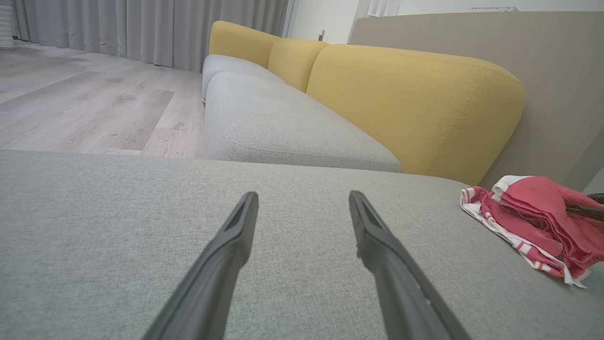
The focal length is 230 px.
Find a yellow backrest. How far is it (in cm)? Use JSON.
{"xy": [435, 103], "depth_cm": 68.4}
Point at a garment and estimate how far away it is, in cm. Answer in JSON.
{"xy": [557, 237], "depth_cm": 29.5}
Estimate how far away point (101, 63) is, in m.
2.200
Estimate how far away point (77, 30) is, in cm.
245.0
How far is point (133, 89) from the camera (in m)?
1.730
